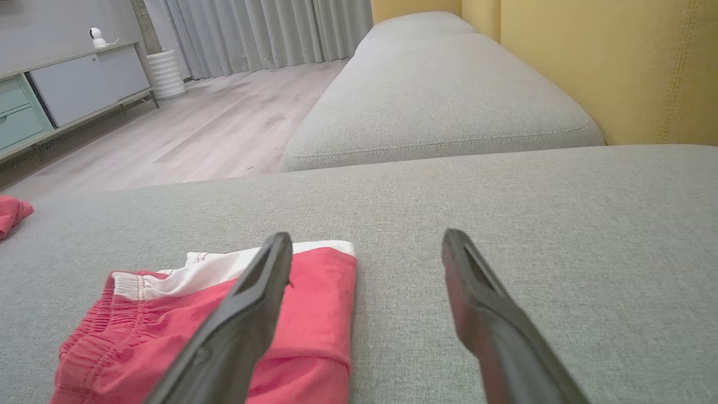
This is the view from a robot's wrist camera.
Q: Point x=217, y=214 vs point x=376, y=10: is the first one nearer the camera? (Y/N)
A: Y
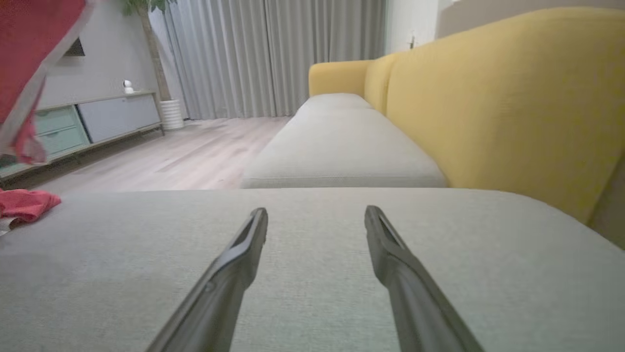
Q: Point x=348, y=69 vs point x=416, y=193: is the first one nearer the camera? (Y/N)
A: N
